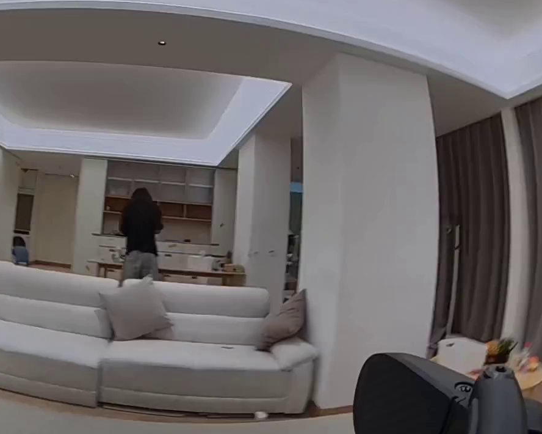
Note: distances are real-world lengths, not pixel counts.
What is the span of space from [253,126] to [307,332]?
7.833 ft

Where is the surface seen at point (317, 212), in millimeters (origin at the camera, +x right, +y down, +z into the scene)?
(323, -29, 2432)

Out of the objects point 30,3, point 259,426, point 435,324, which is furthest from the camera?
point 435,324

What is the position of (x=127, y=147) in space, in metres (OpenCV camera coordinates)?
(-2.330, -1.153, 5.255)

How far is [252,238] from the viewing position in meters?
4.049

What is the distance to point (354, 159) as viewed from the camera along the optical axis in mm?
2149

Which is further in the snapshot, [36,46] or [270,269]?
[270,269]

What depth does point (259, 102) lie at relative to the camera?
344.5cm

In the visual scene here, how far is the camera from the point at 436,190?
236.5cm

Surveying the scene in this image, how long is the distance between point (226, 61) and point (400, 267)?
1.844 m

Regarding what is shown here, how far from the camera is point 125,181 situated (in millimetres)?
5390

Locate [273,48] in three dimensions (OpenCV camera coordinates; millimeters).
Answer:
(64, -1107, 2158)

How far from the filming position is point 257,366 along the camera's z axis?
2.058 metres

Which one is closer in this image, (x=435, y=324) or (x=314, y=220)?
(x=314, y=220)

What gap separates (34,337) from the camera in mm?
1861

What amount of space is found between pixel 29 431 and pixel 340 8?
8.913 feet

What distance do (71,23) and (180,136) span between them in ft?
11.859

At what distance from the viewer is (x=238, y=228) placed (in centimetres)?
454.2

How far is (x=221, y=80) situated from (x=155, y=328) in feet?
7.918

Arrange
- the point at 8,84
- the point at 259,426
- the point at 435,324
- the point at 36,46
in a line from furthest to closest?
1. the point at 435,324
2. the point at 8,84
3. the point at 36,46
4. the point at 259,426

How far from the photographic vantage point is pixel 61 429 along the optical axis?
0.827 metres

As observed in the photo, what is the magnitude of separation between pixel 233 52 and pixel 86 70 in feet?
5.756

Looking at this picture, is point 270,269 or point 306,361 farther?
point 270,269
